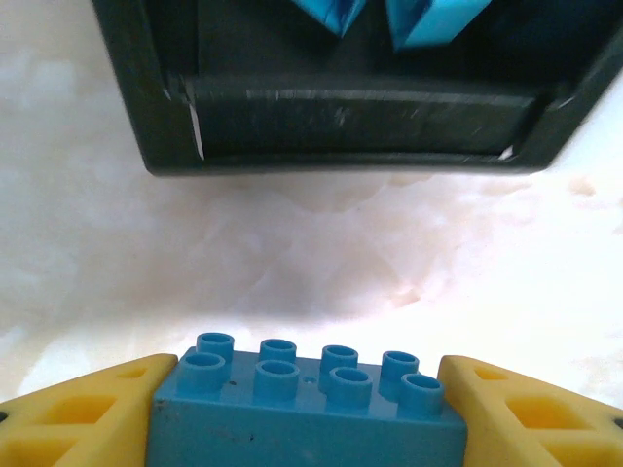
lens-to-blue lego seen at column 302, row 399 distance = 7.3 cm
the black container seen at column 350, row 122 distance from lens = 10.1 cm
sensor-to-pixel column 404, row 36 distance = 13.0 cm
pixel column 79, row 61 distance from lens = 12.8 cm
pixel column 479, row 225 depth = 14.8 cm
farther object (pixel column 53, row 400 | pixel column 196, row 45) = pixel column 196, row 45
camera range to pixel column 254, row 239 = 13.6 cm
